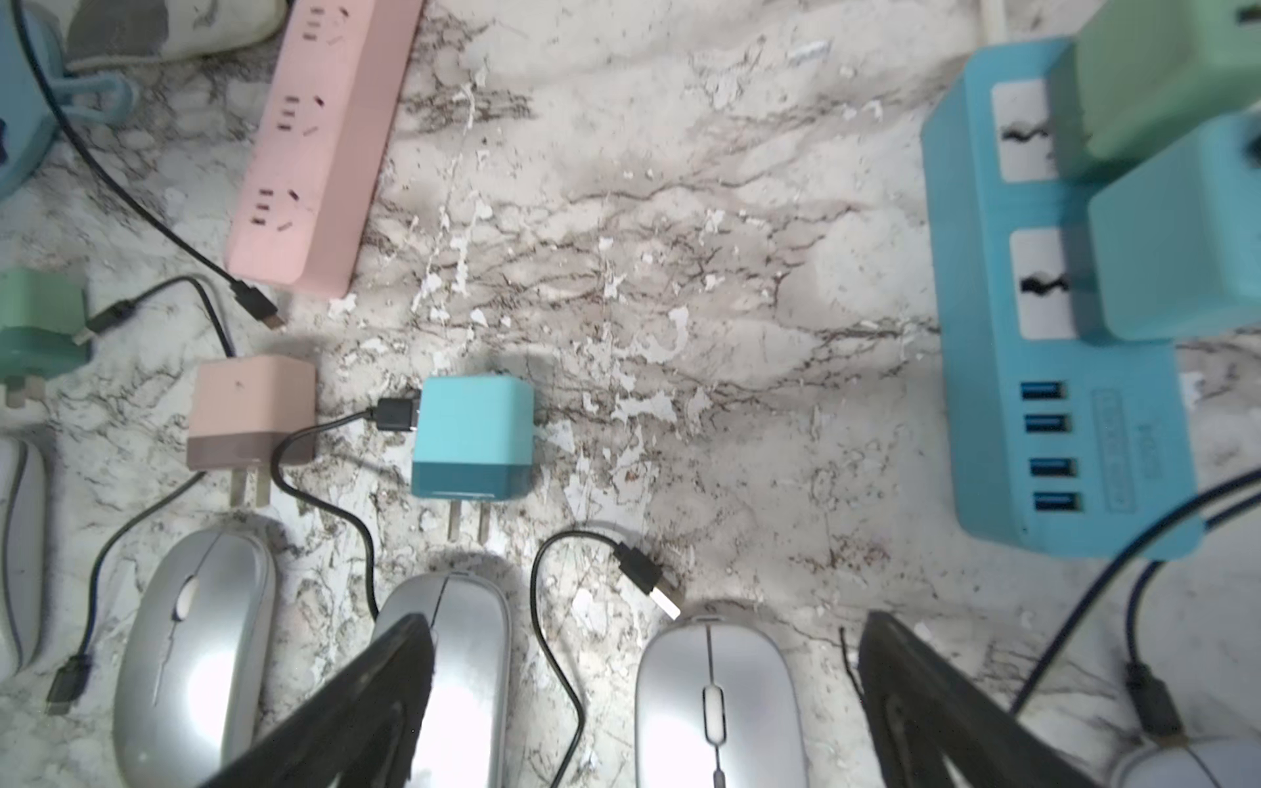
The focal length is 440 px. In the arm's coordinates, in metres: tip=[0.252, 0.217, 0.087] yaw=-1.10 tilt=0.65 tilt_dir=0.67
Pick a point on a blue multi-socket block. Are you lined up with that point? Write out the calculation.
Blue multi-socket block: at (1070, 447)
Where the gripper would land if lowered vertically: (665, 570)
Error right in the image ≈ 0.127 m
Error up in the image ≈ 0.042 m
Image right, in the arm's axes = (cos(yaw), sin(yaw)) = (cos(-1.10), sin(-1.10)) = (0.454, -0.891)
Image up, in the arm's axes = (-sin(yaw), cos(yaw)) = (0.891, 0.454)
Move = error right · image right + error up · image up = 0.127 · (0.454, -0.891) + 0.042 · (0.891, 0.454) = (0.095, -0.094) m
Goal = tip + move = (0.252, 0.217) + (0.095, -0.094) = (0.347, 0.123) m
Distance to move = √(0.095² + (-0.094)²) = 0.134 m
Lined up (within 0.02 m)? 0.134 ≥ 0.02, so no
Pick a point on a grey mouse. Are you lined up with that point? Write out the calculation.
Grey mouse: at (190, 671)
Where the gripper would land if lowered vertically: (665, 570)
Error right in the image ≈ -0.187 m
Error up in the image ≈ -0.039 m
Image right, in the arm's axes = (cos(yaw), sin(yaw)) = (cos(-1.10), sin(-1.10)) = (0.454, -0.891)
Image up, in the arm's axes = (-sin(yaw), cos(yaw)) = (0.891, 0.454)
Move = error right · image right + error up · image up = -0.187 · (0.454, -0.891) + (-0.039) · (0.891, 0.454) = (-0.120, 0.149) m
Goal = tip + move = (0.252, 0.217) + (-0.120, 0.149) = (0.132, 0.366) m
Distance to move = √((-0.120)² + 0.149²) = 0.191 m
Lined up (within 0.02 m)? 0.191 ≥ 0.02, so no
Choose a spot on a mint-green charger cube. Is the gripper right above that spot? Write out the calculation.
Mint-green charger cube: at (475, 419)
Where the gripper would land if lowered vertically: (665, 570)
Error right in the image ≈ -0.070 m
Error up in the image ≈ 0.052 m
Image right, in the arm's axes = (cos(yaw), sin(yaw)) = (cos(-1.10), sin(-1.10)) = (0.454, -0.891)
Image up, in the arm's axes = (-sin(yaw), cos(yaw)) = (0.891, 0.454)
Move = error right · image right + error up · image up = -0.070 · (0.454, -0.891) + 0.052 · (0.891, 0.454) = (0.015, 0.086) m
Goal = tip + move = (0.252, 0.217) + (0.015, 0.086) = (0.267, 0.303) m
Distance to move = √(0.015² + 0.086²) = 0.087 m
Lined up (within 0.02 m)? 0.087 ≥ 0.02, so no
